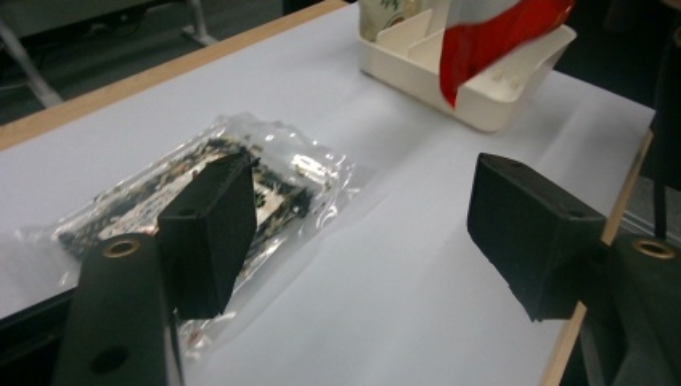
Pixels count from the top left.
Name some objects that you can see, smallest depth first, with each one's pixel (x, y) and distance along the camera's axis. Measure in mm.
1. clear plastic snack bag: [301, 185]; 327 mm
2. white plastic tray: [405, 57]; 506 mm

